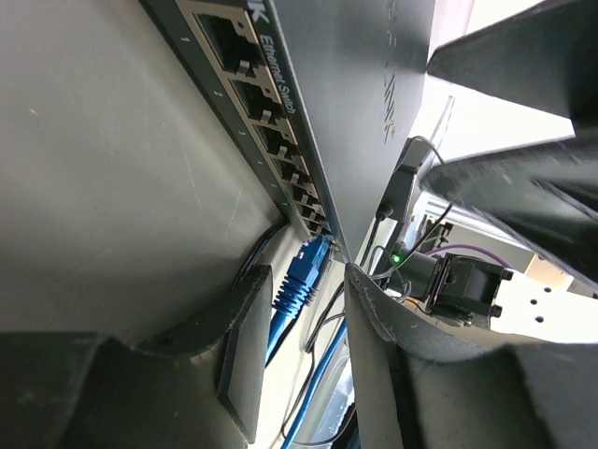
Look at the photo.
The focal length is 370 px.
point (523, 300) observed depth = 41.1 centimeters
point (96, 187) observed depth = 6.7 centimeters
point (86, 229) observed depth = 6.8 centimeters
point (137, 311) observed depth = 9.0 centimeters
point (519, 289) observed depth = 41.7 centimeters
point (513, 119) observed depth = 59.8 centimeters
